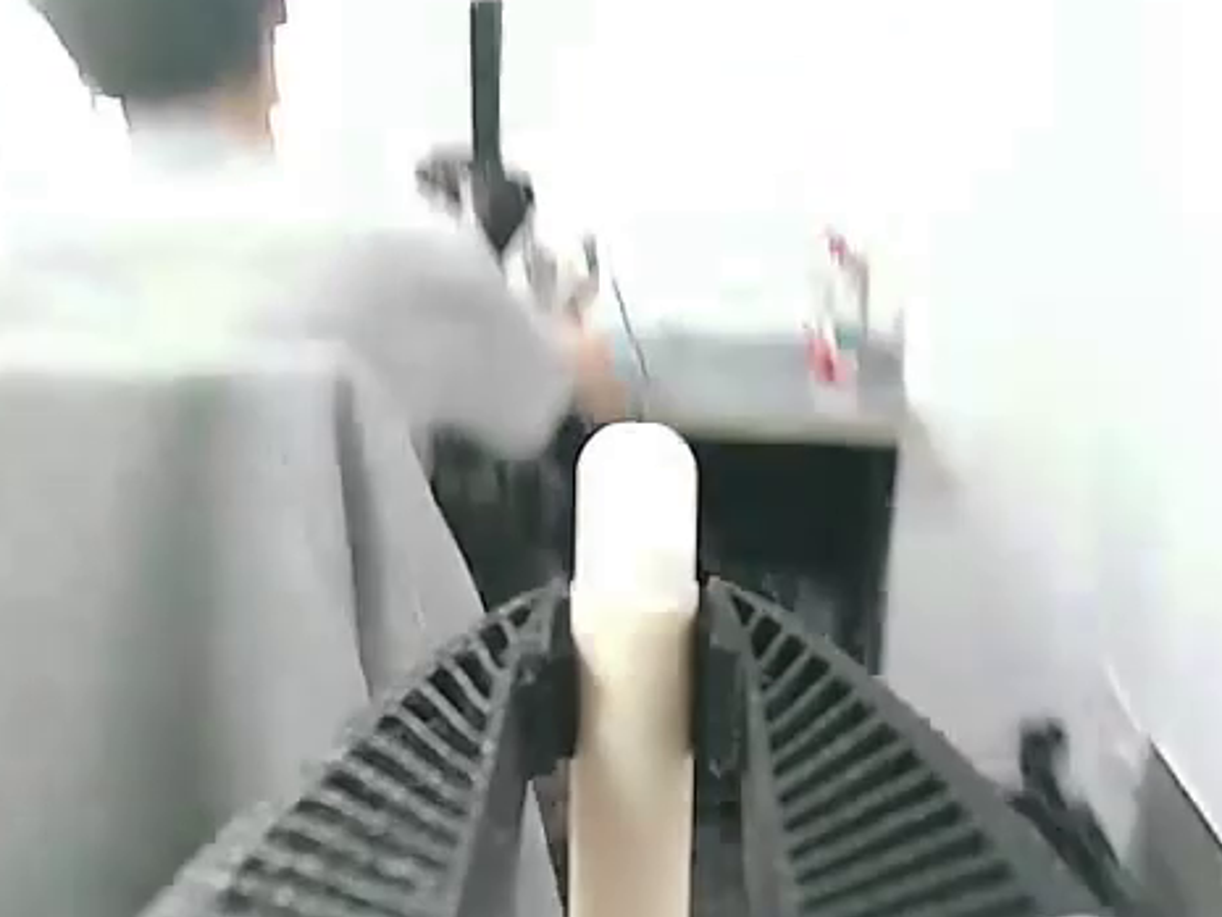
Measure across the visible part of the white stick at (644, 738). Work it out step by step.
Physical span ≈ 1.3 cm
Endpoints: (580, 737), (690, 739)
Span in the image = √((690 − 580)² + (739 − 737)²) = 110 px
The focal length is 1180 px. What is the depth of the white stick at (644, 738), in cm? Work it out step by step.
Distance from the camera = focal length × physical span / span in the image = 1180 × 1.3 / 110 = 13.9 cm
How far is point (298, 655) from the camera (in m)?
0.68
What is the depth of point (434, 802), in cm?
9.9
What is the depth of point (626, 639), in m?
0.13
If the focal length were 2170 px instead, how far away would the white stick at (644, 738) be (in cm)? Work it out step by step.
Distance from the camera = focal length × physical span / span in the image = 2170 × 1.3 / 110 = 25.6 cm
